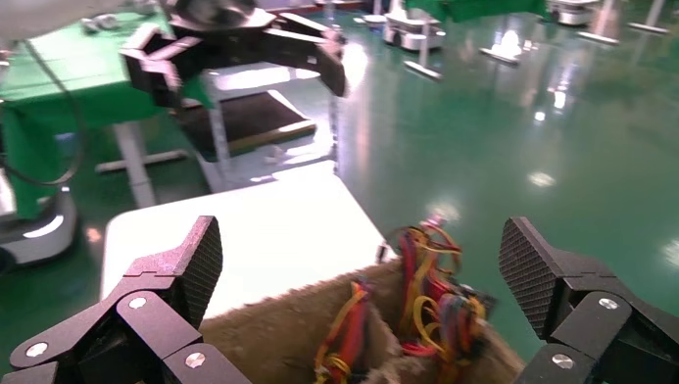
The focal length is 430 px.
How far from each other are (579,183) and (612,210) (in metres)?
0.242

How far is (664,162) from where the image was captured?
2.461 m

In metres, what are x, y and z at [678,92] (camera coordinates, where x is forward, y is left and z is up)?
(3.342, -2.620, 0.768)

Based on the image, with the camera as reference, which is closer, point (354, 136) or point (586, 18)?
point (354, 136)

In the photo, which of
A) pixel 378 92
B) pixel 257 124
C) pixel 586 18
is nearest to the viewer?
pixel 257 124

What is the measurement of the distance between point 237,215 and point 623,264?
5.325ft

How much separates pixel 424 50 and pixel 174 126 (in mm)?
2294

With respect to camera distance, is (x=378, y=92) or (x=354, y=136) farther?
(x=378, y=92)

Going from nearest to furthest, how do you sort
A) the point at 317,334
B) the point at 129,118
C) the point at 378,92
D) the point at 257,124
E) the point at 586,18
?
the point at 317,334 → the point at 129,118 → the point at 257,124 → the point at 378,92 → the point at 586,18

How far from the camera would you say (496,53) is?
13.559 ft

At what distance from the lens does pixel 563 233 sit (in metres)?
1.947

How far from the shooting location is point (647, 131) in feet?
9.098

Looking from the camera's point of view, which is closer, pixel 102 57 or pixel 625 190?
pixel 102 57

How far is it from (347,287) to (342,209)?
0.580 meters

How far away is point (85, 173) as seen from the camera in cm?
248.8

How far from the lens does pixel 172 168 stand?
8.140 ft

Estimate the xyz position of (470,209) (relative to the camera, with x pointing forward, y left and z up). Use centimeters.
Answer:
(211.7, -64.5, -8.6)

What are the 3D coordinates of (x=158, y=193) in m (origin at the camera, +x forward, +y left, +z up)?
(2.271, 0.974, -0.009)

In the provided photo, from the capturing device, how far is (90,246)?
1.947 m

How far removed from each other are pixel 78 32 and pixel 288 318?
1821 mm

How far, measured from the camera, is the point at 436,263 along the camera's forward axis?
1.595 feet

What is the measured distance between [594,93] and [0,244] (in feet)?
12.595

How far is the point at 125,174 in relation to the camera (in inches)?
97.42
